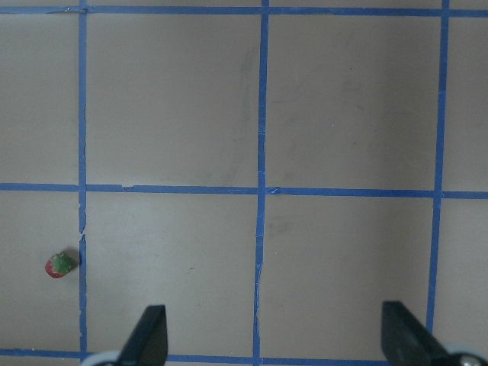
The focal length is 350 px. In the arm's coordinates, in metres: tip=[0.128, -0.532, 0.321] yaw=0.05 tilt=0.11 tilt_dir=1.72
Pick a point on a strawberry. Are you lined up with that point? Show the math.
Strawberry: pixel (59, 264)
Going straight down, the gripper lands at: (259, 227)
Error right in the picture: about -0.261 m
Error up in the picture: about -0.040 m
Picture right, in the arm's axes = (cos(yaw), sin(yaw)) = (cos(0.05), sin(0.05)) = (0.999, 0.050)
Picture up, in the arm's axes = (-sin(yaw), cos(yaw)) = (-0.050, 0.999)
Move = error right * picture right + error up * picture up = -0.261 * (0.999, 0.050) + (-0.040) * (-0.050, 0.999) = (-0.259, -0.053) m
Target = tip + move = (0.128, -0.532) + (-0.259, -0.053) = (-0.131, -0.585) m
Distance to move = sqrt((-0.259)^2 + (-0.053)^2) = 0.264 m
Lined up (within 0.02 m)? 0.264 >= 0.02, so no
